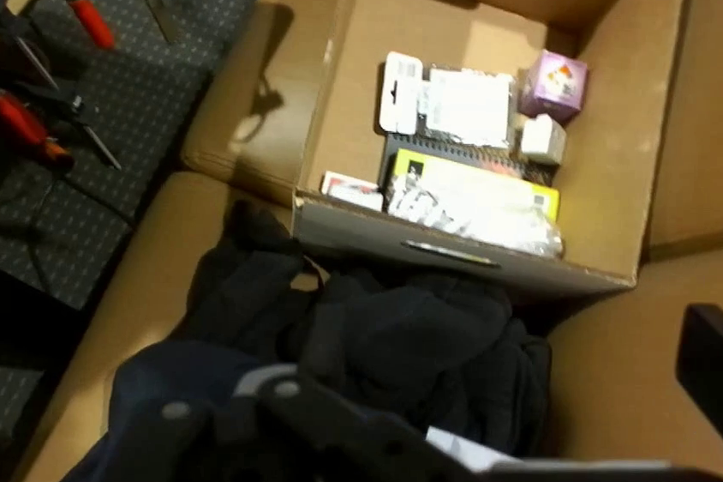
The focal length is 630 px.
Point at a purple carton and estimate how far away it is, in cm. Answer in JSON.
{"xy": [552, 91], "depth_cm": 77.2}
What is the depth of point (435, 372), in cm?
57.4
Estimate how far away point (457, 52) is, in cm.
84.6
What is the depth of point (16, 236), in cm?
123.5
